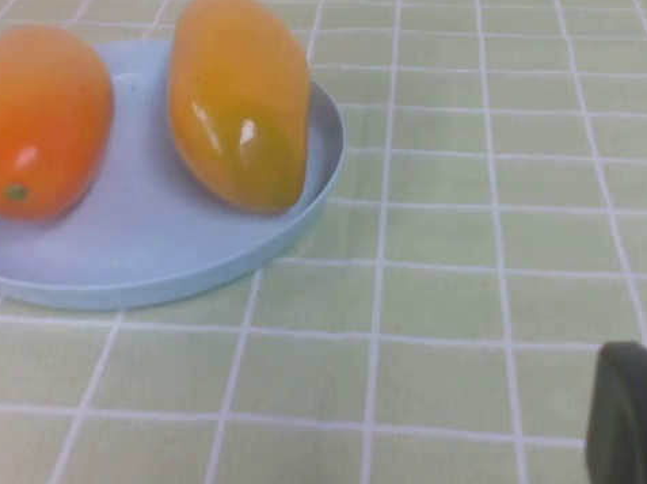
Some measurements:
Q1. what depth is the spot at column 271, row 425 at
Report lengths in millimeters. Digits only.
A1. 289

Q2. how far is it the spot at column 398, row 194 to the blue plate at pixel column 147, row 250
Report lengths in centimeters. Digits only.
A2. 12.1

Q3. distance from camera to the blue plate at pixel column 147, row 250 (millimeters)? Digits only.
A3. 365

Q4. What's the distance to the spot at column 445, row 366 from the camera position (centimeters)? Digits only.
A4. 30.9

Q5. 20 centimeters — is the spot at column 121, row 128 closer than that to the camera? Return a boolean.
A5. False

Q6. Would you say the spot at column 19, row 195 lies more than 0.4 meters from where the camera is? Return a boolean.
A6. False

